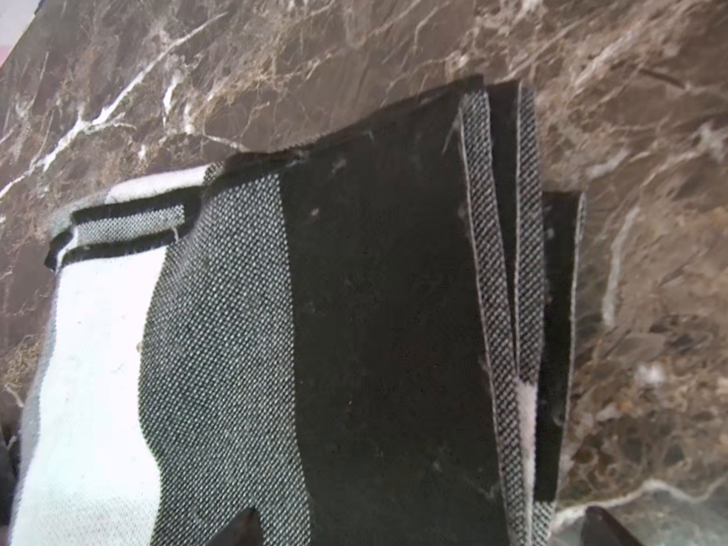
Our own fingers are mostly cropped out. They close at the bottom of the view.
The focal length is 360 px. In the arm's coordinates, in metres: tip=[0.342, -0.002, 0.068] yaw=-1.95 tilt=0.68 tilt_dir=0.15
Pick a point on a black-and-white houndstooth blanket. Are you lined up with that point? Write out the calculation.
Black-and-white houndstooth blanket: pixel (305, 355)
Going straight down, the gripper lands at: (452, 495)
Offset right in the picture ~ -0.058 m
Offset up in the picture ~ 0.043 m
Picture right, in the arm's axes = (cos(yaw), sin(yaw)) = (cos(-1.95), sin(-1.95)) = (-0.370, -0.929)
Picture up, in the arm's axes = (-sin(yaw), cos(yaw)) = (0.929, -0.370)
Move = offset right * picture right + offset up * picture up = -0.058 * (-0.370, -0.929) + 0.043 * (0.929, -0.370) = (0.061, 0.038) m
New position = tip + move = (0.342, -0.002) + (0.061, 0.038) = (0.403, 0.036) m
Length of the move = sqrt(0.061**2 + 0.038**2) = 0.072 m
Lined up (within 0.02 m)? 0.072 >= 0.02, so no
